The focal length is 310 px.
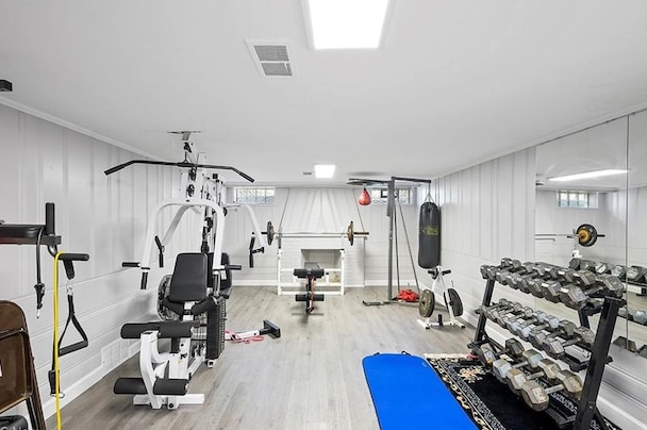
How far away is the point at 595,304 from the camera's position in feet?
7.04

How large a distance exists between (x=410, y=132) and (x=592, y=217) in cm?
163

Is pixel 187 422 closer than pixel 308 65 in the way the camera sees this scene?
No

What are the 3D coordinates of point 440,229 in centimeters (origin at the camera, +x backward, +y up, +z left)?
(-547, -25, -203)

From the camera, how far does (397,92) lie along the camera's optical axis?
73.3 inches

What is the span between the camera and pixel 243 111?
2.22m

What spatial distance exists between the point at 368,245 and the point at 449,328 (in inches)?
116

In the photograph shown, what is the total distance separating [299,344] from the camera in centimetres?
370

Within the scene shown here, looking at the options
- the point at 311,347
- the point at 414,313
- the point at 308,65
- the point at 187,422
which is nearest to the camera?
the point at 308,65

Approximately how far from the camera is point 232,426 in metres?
2.22

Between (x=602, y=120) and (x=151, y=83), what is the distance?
3147 millimetres

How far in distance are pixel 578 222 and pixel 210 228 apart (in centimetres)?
353

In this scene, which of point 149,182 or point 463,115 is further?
point 149,182

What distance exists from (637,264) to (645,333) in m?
0.47

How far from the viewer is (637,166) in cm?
221

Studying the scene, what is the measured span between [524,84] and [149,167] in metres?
3.74

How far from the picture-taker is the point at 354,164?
169 inches

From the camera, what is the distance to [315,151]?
3.51m

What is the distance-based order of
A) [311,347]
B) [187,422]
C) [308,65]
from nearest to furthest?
1. [308,65]
2. [187,422]
3. [311,347]

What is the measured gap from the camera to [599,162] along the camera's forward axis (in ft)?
8.19

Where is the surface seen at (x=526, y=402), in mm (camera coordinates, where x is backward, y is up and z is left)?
(-2263, -1363, -1469)

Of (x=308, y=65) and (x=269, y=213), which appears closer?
(x=308, y=65)

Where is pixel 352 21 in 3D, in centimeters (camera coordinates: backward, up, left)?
(-121, 74, -11)
